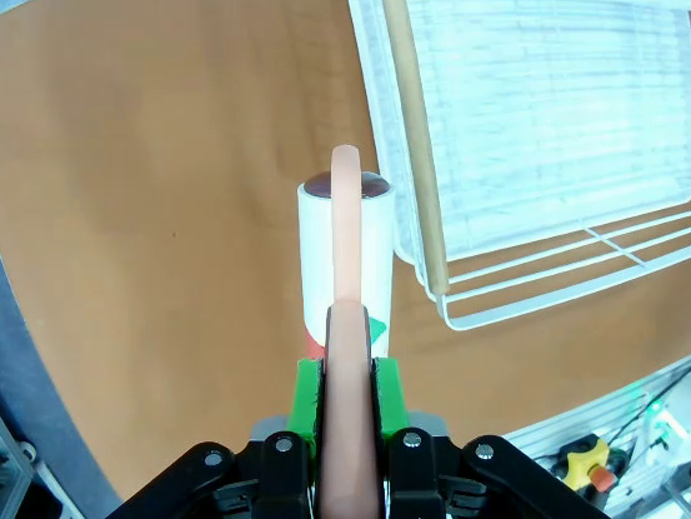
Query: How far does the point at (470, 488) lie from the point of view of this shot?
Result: 3.9 inches
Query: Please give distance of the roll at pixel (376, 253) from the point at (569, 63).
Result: 14.5 inches
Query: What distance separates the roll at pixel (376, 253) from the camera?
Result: 6.8 inches
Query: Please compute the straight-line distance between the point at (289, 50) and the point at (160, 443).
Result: 17.1 inches
